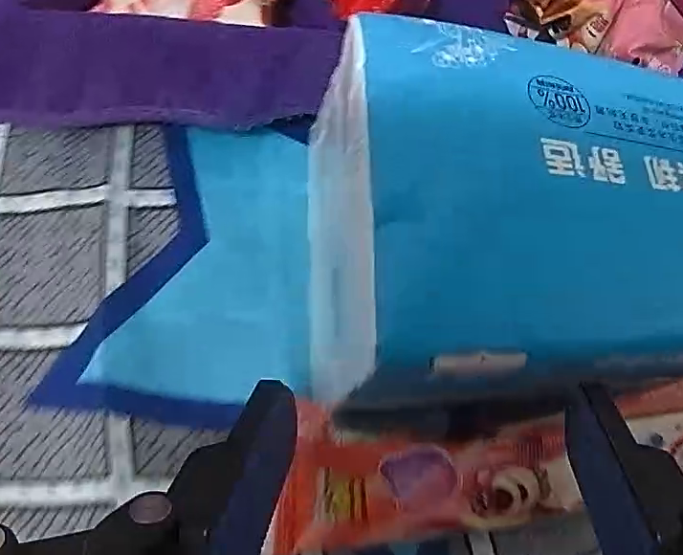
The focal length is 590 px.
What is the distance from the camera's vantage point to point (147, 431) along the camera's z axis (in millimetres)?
135

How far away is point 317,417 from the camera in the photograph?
12.7cm

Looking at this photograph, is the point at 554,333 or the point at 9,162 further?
the point at 9,162

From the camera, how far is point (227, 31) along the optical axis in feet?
0.477

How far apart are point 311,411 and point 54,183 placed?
0.323 ft

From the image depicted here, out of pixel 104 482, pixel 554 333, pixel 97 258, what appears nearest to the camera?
pixel 554 333

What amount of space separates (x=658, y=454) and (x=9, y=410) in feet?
0.468

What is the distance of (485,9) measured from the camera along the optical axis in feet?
0.733

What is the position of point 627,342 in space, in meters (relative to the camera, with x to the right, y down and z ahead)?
(0.057, 0.014, 0.108)

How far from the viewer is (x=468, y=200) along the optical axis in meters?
0.111

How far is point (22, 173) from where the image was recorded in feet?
0.506

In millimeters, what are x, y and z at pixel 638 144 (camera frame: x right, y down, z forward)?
(70, -32, 125)

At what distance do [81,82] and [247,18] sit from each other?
55 mm

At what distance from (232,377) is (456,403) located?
57mm

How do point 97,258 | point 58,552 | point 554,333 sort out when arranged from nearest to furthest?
point 58,552 < point 554,333 < point 97,258

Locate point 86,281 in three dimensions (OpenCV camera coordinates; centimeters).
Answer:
(-6.8, 0.2, 14.6)

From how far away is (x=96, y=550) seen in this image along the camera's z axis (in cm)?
7.0

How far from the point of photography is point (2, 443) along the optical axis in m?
0.125

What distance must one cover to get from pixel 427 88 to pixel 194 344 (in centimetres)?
8.4

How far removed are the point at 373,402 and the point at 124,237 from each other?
8.2 cm

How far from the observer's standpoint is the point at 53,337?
0.458 ft

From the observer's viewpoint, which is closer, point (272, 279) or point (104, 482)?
point (104, 482)

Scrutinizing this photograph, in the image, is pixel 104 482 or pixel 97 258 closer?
pixel 104 482
